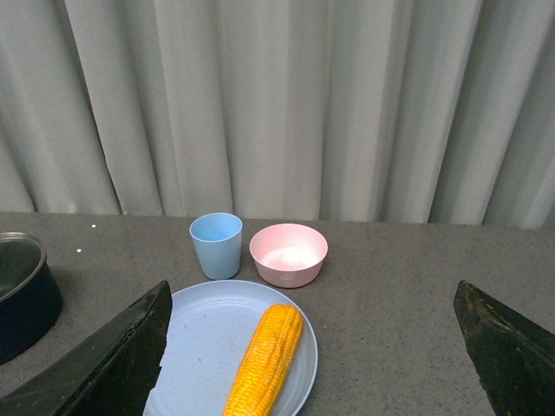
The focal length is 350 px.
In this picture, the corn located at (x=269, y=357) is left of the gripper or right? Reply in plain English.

Compared with the jaws, the corn located at (x=269, y=357) is off to the left.

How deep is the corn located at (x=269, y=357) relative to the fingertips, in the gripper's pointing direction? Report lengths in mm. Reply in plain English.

For the fingertips to be even with the corn located at (x=269, y=357), the arm must advance 159 mm.

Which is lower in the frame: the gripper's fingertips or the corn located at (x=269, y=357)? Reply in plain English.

The corn located at (x=269, y=357) is lower in the frame.

